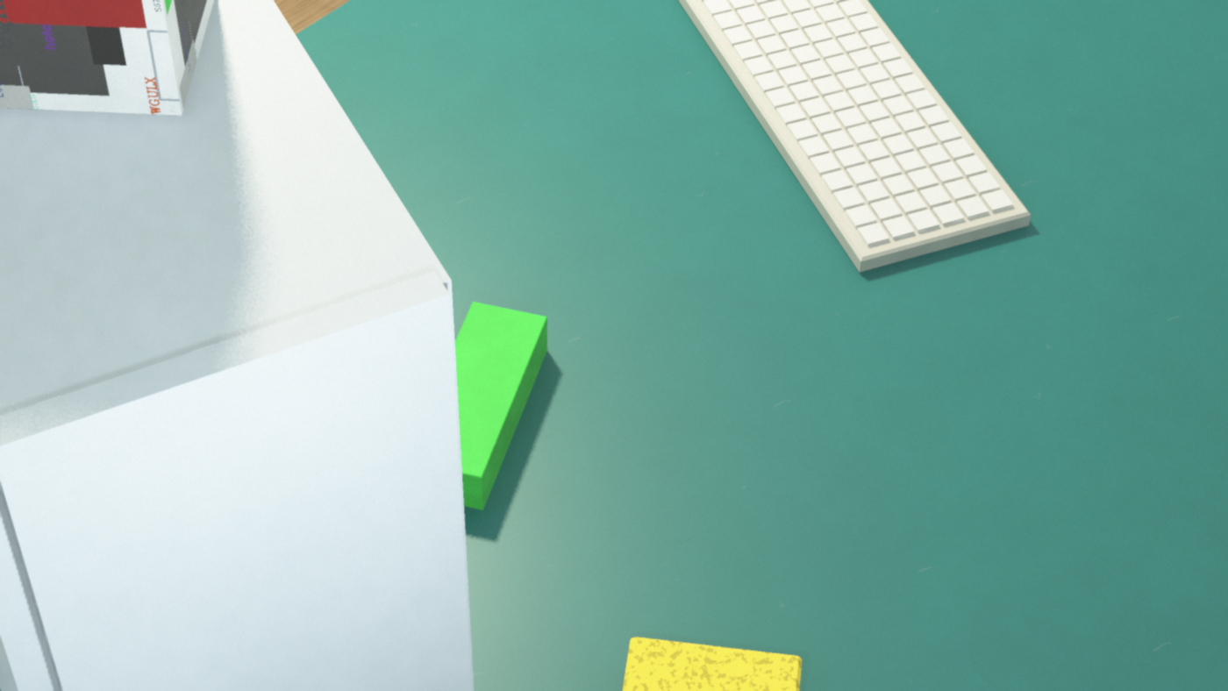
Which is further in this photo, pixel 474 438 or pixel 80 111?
pixel 474 438

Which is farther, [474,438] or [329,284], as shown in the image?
[474,438]

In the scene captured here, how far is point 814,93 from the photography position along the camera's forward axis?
5.142 ft

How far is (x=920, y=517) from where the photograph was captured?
4.333 ft

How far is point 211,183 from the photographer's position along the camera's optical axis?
2.549 ft

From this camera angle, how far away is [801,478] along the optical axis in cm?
134.1

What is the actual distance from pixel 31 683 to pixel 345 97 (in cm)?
85.0

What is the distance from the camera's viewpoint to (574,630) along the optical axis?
1259 millimetres

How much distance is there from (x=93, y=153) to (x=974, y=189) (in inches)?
33.12

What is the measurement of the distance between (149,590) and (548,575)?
532mm

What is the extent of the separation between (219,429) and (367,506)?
84 millimetres

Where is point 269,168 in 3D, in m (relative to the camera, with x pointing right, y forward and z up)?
(-0.124, 0.783, 0.064)

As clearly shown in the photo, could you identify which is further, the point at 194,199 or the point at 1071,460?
the point at 1071,460

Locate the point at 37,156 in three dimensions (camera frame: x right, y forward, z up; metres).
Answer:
(-0.209, 0.785, 0.069)

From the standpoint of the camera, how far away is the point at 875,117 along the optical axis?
61.01 inches

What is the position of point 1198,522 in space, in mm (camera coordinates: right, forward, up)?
(357, 1322, -108)

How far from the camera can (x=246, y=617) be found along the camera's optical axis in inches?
31.84

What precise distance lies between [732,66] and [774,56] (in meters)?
0.031

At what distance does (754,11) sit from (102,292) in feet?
3.164

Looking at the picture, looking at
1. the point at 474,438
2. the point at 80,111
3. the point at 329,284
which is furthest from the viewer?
the point at 474,438

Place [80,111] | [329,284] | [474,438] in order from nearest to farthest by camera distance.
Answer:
1. [329,284]
2. [80,111]
3. [474,438]

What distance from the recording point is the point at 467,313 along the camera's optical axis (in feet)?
4.559

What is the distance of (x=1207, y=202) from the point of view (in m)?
1.519
